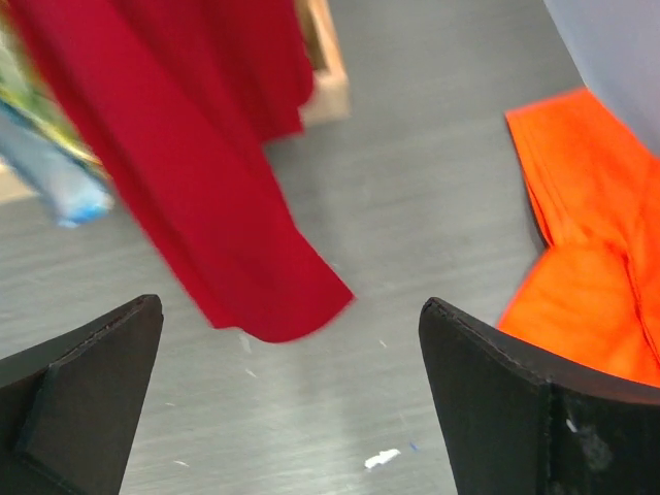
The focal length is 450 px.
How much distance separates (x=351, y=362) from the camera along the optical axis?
1.280 ft

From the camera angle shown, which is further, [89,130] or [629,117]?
[629,117]

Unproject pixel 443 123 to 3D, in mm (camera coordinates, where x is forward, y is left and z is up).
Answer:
(459, -113, 125)

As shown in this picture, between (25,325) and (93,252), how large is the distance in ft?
0.317

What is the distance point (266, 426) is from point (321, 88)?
0.311 meters

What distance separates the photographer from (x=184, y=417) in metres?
0.382

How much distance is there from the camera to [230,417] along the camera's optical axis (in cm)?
38.0

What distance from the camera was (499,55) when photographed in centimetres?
48.1

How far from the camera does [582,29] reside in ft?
1.550

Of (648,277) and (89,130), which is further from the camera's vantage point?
(648,277)

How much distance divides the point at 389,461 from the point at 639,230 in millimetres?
272

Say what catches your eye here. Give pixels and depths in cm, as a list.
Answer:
- orange garment (627, 278): 38.2 cm

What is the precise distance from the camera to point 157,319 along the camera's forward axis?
143mm

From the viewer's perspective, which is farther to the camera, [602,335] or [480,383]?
[602,335]

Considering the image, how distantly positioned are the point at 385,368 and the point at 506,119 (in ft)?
0.885

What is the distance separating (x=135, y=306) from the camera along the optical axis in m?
0.128

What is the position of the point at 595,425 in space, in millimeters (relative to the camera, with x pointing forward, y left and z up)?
(65, -37, -25)

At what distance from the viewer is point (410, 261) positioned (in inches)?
16.36
